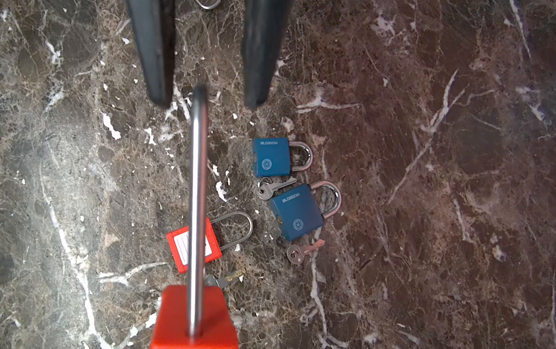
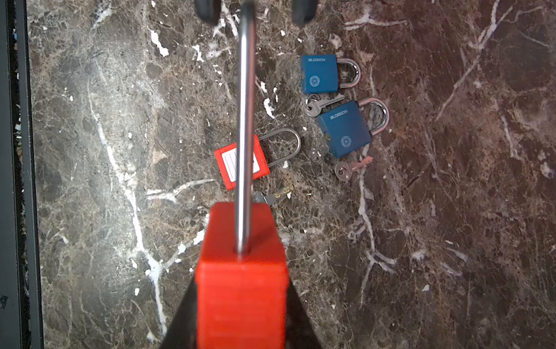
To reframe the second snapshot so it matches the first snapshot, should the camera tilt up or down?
up
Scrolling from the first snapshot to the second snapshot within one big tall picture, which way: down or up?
down
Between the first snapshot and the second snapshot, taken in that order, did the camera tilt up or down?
down
